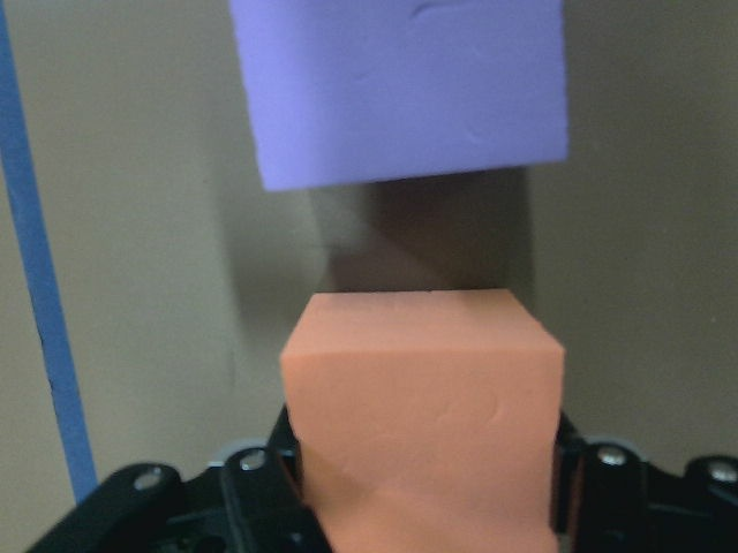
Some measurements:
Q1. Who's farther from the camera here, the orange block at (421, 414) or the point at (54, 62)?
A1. the point at (54, 62)

